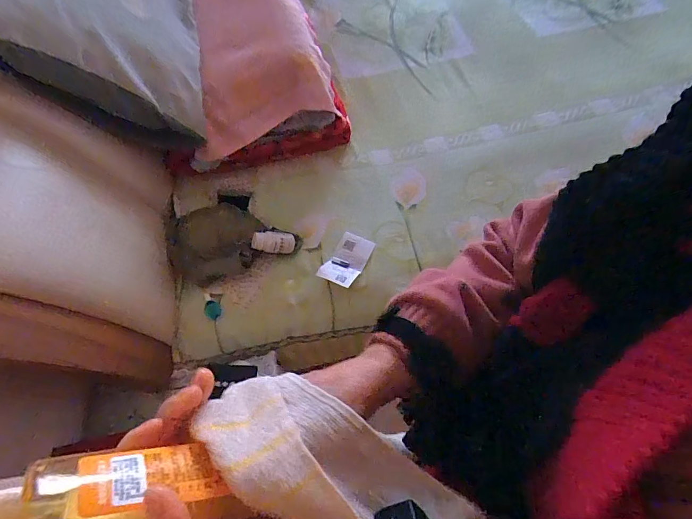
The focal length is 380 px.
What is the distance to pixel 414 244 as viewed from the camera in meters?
0.839

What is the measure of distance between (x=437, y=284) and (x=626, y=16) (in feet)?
4.564

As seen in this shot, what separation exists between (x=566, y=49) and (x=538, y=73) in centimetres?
16.4

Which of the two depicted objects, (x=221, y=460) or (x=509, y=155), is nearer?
(x=221, y=460)

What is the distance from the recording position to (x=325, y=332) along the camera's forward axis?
80.8 cm

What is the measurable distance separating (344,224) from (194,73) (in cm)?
44.0

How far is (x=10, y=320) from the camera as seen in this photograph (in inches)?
19.44

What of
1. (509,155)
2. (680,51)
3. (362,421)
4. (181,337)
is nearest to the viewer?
(362,421)

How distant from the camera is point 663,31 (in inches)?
44.44

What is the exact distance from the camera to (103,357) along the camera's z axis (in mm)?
600

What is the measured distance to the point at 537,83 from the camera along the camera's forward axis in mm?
1060

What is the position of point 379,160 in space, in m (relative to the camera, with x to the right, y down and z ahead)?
(0.079, -0.236, 0.901)

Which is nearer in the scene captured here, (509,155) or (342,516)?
(342,516)

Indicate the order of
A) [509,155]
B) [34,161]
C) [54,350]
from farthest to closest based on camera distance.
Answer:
[509,155] → [34,161] → [54,350]

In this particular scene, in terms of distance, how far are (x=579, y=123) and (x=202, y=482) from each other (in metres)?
1.113

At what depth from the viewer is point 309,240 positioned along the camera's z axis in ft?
2.773

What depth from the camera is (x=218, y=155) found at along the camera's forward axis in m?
0.869

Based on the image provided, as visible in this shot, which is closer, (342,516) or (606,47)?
(342,516)

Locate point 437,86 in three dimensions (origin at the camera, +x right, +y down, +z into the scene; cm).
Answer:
(25.5, -48.3, 105.9)

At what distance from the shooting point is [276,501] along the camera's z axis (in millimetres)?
200

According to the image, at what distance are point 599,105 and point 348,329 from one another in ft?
2.851

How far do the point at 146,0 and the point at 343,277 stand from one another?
0.659m

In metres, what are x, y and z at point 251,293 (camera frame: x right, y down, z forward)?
(-0.200, 0.071, 0.797)
